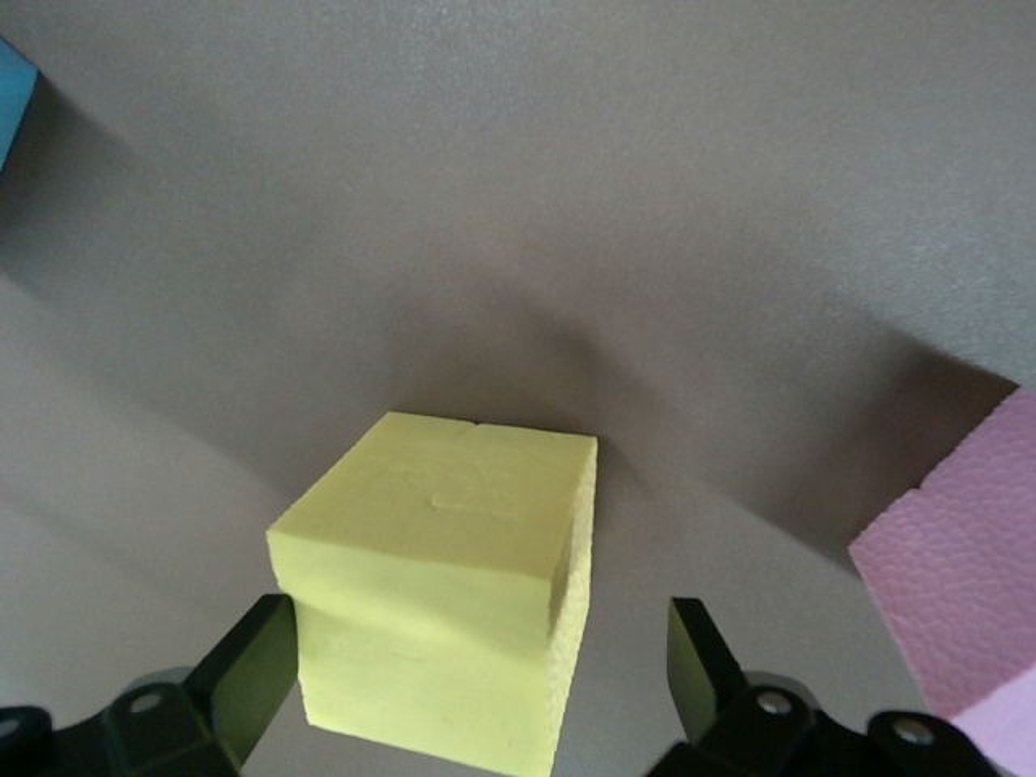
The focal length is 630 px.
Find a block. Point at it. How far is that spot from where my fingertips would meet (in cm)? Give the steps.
Where the fingertips would meet: pixel (483, 632), depth: about 16.4 cm
Block: pixel (429, 559), depth: about 12.6 cm
Forward = object depth - fingertip depth = 12.6 - 16.4 = -3.8 cm
Right of the fingertips: about -0.8 cm
Down from the fingertips: about -2.9 cm
Straight-line distance = sqrt(forward^2 + right^2 + down^2) = sqrt((-3.8)^2 + (-0.8)^2 + (-2.9)^2) = 4.8 cm
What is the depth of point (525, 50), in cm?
14.3
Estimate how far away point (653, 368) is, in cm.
16.7
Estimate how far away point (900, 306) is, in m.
0.150
